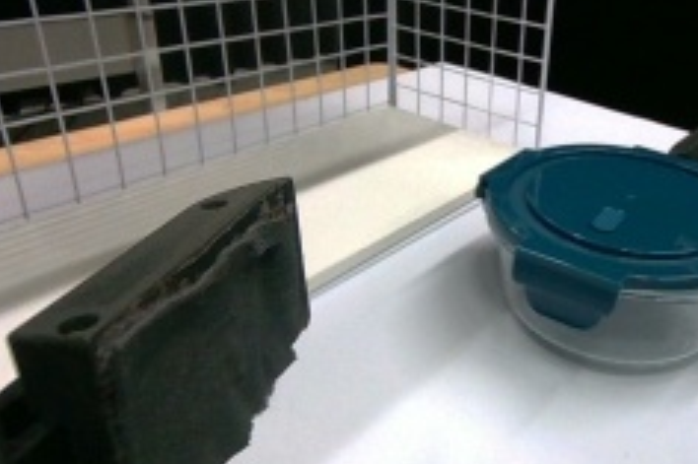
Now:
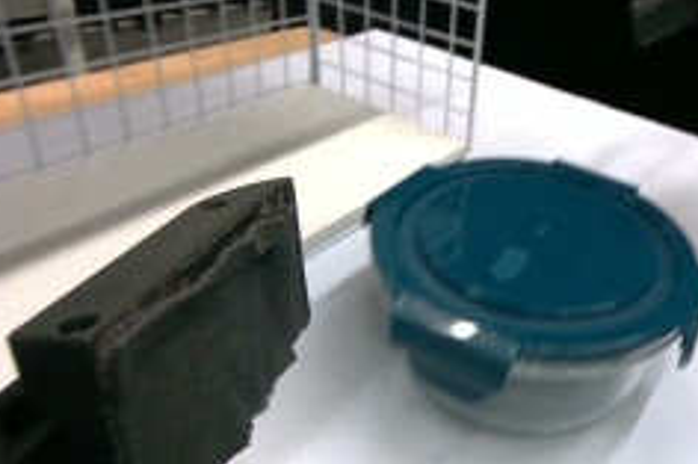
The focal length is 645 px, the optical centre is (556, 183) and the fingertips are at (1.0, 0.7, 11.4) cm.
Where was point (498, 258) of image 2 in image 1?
[598, 214]
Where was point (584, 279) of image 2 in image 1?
[672, 230]
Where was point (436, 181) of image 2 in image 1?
[537, 160]
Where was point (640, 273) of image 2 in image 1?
out of view
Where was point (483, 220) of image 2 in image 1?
[581, 187]
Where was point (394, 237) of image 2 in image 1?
[508, 200]
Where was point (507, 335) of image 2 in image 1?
[614, 267]
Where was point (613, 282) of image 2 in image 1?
out of view
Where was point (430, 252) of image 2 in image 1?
[539, 210]
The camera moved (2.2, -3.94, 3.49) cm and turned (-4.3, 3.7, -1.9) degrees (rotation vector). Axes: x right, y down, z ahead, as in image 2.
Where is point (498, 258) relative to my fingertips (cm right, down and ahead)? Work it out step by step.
In image 1: (598, 214)
Lens distortion: small
Corrected for the turn = (598, 214) rotated by (4.3, -3.7, 1.9) degrees = (556, 166)
Parallax in y = 166 - 258 = -92 px
Pixels from centre = 166 - 183 = -17 px
Depth = (focal length · move down - pixels from centre · move ahead) / parallax = (645 · (-3.94) - (-17) · 3.49) / (-92) = (-2541.3 - (-59.33)) / (-92) = -2481.97 / (-92) = 27.0 cm
Right of the camera = (x - centre x) · depth / focal length = (498 - 556) · 27.0 / 645 = -2.4 cm
Down from the camera = (y - centre y) · depth / focal length = (258 - 183) · 27.0 / 645 = 3.1 cm
From the fingertips = (right, down, depth) - fingertips = (-2.4, 3.1, 27.0) - (1.0, 0.7, 11.4) = (-3.4, 2.4, 15.6) cm
Is that point where the fingertips would close? no
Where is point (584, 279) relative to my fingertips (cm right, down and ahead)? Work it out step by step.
In image 1: (672, 230)
Lens distortion: small
Corrected for the turn = (672, 230) rotated by (4.3, -3.7, 1.9) degrees = (628, 184)
Parallax in y = 184 - 279 = -95 px
Pixels from centre = 184 - 183 = 1 px
Depth = (focal length · move down - pixels from centre · move ahead) / parallax = (645 · (-3.94) - 1 · 3.49) / (-95) = (-2541.3 - 3.49) / (-95) = -2544.79 / (-95) = 26.8 cm
Right of the camera = (x - centre x) · depth / focal length = (584 - 556) · 26.8 / 645 = 1.2 cm
Down from the camera = (y - centre y) · depth / focal length = (279 - 183) · 26.8 / 645 = 4.0 cm
From the fingertips = (right, down, depth) - fingertips = (1.2, 4.0, 26.8) - (1.0, 0.7, 11.4) = (0.2, 3.3, 15.4) cm
Is that point where the fingertips would close? no
